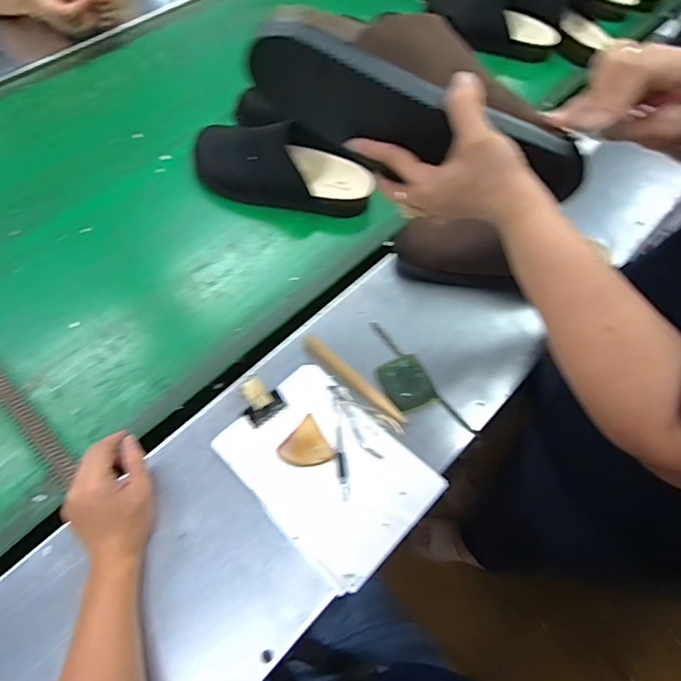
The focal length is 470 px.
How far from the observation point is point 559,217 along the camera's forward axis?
1.209 feet

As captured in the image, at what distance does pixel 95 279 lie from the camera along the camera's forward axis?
64.1 centimetres

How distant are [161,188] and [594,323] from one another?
66.2 cm

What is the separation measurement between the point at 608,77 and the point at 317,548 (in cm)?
46.6

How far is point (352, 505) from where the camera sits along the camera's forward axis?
48.7 cm

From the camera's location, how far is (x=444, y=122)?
364mm

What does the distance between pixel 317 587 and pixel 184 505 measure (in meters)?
0.161

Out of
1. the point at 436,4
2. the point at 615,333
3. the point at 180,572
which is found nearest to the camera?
the point at 615,333

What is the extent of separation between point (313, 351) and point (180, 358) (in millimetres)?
174

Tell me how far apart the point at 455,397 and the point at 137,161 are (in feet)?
2.094

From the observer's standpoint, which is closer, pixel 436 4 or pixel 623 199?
pixel 623 199

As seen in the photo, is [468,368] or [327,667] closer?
[327,667]

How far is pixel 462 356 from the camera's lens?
2.010 feet

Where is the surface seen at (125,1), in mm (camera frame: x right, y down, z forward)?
(-476, -744, 1039)

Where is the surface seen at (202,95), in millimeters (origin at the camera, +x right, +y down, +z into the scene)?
(-253, -442, 859)

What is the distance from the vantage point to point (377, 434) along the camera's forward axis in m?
0.535

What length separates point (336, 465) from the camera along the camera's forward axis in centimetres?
51.1

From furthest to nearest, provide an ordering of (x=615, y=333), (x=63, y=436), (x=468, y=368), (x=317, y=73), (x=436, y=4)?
(x=436, y=4)
(x=468, y=368)
(x=63, y=436)
(x=317, y=73)
(x=615, y=333)

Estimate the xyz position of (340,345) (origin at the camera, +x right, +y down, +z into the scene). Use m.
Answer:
(-0.001, 0.007, 0.599)

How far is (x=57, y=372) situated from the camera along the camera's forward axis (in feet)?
1.840

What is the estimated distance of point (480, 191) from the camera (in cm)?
38.5

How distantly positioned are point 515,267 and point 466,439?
0.740 ft
